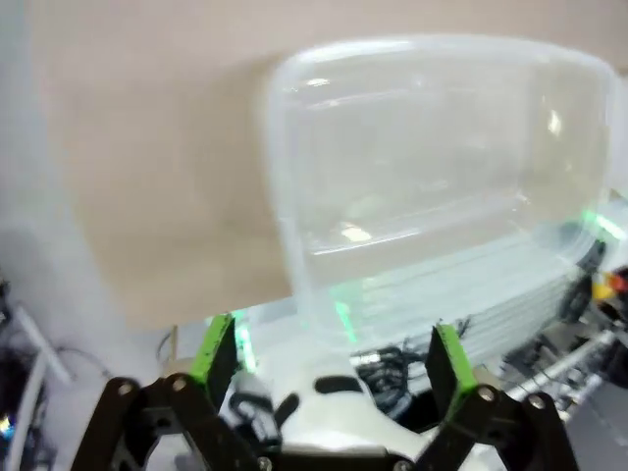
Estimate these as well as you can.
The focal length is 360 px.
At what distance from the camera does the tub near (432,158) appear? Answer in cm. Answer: 31.8
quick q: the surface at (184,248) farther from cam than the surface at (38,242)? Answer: nope
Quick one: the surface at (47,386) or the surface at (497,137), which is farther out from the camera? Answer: surface at (47,386)
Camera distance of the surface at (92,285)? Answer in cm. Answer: 117.6
